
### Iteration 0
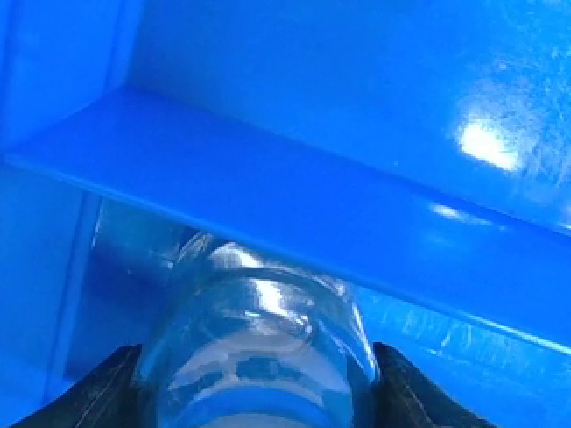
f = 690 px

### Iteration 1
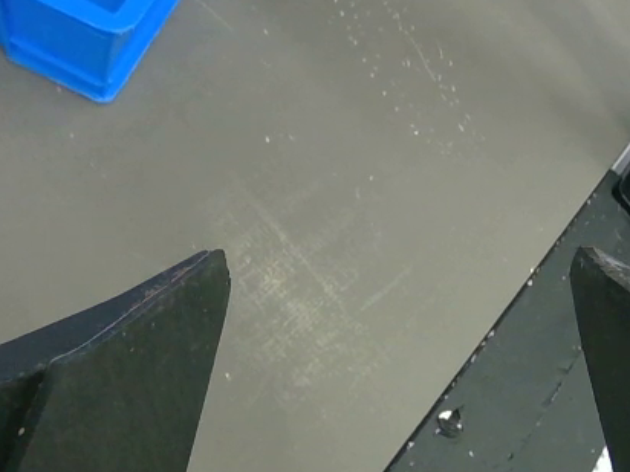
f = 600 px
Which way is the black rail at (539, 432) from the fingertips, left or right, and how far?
9.5 cm right.
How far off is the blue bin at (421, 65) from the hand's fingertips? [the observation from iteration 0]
7.2 cm.
